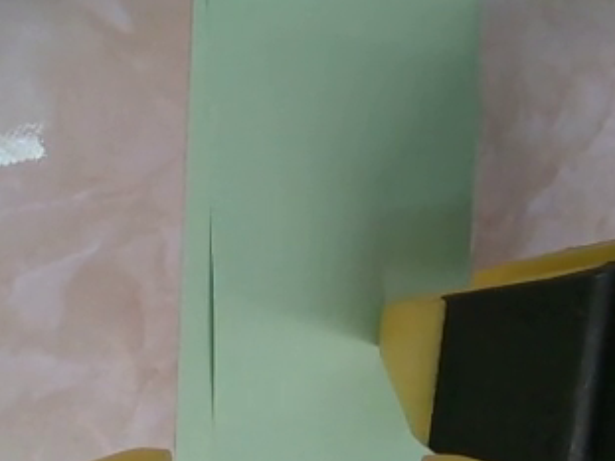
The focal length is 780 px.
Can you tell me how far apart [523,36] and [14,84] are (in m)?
0.191

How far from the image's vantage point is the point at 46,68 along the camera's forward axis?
0.163m

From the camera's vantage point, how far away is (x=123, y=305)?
0.597ft

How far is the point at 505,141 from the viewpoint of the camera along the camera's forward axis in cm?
28.2

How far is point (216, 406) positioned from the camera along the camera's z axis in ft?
0.666

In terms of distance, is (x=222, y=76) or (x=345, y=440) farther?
(x=345, y=440)

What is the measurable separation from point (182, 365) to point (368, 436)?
0.213 feet

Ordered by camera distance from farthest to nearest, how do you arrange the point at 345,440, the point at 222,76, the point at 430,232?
the point at 430,232 > the point at 345,440 > the point at 222,76

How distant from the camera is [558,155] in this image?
0.308 meters

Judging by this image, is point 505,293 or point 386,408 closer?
point 505,293

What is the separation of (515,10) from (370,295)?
4.82 inches

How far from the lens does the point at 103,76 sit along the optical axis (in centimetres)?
17.2

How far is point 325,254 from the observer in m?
0.220

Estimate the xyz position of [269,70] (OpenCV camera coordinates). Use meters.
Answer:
(-0.010, -0.042, 0.204)

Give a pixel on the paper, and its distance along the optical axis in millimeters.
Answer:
(333, 218), 222 millimeters

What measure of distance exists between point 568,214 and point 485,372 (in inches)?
6.99

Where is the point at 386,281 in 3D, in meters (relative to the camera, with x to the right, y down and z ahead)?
(0.024, 0.015, 0.234)

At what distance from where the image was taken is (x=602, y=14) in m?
0.321
